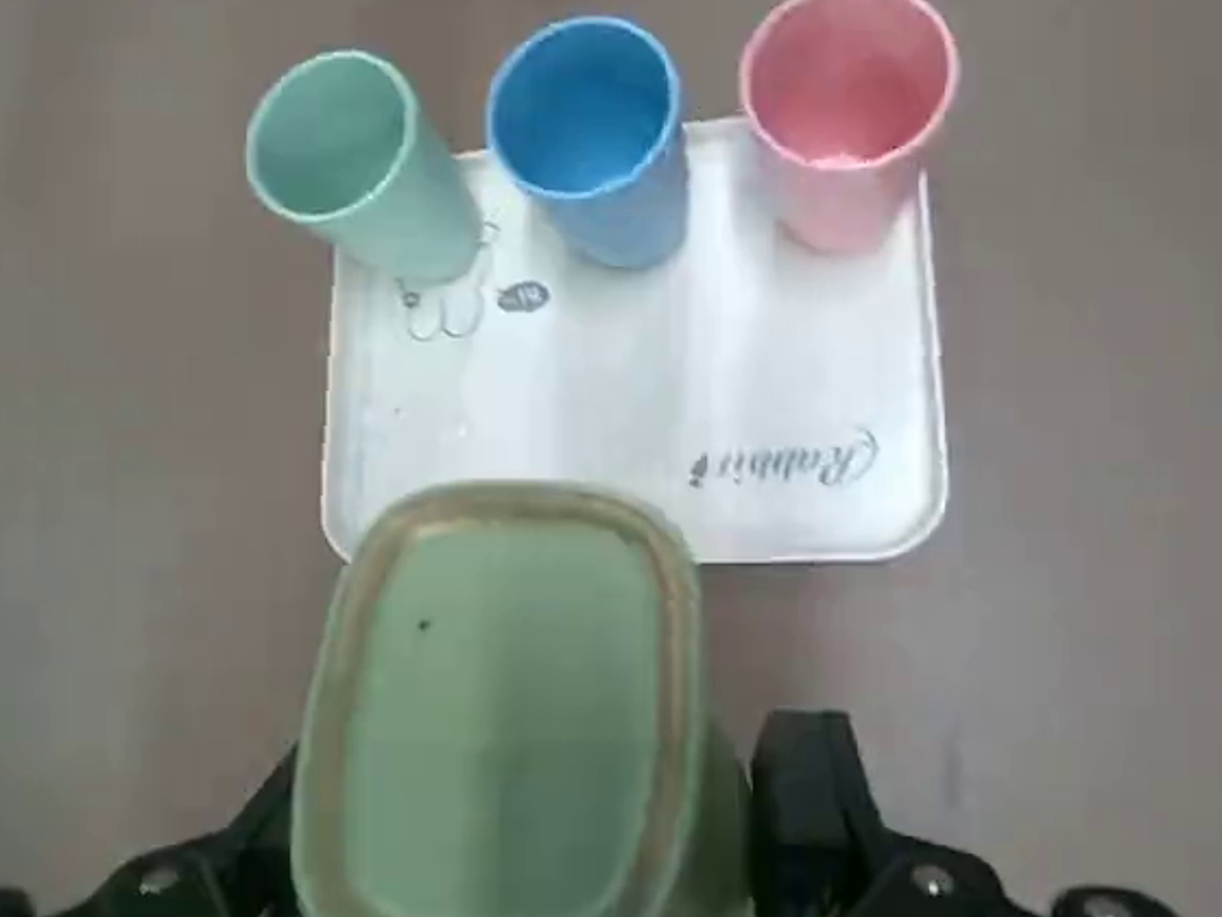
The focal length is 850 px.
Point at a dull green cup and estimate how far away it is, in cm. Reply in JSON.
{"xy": [352, 164], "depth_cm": 41.5}
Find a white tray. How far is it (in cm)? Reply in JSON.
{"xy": [749, 385], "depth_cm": 40.5}
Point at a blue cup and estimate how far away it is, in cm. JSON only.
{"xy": [583, 112], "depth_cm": 38.1}
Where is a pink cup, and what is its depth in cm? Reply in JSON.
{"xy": [852, 68], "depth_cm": 35.3}
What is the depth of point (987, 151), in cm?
40.1
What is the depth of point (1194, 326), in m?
0.368
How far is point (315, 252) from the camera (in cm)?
47.2
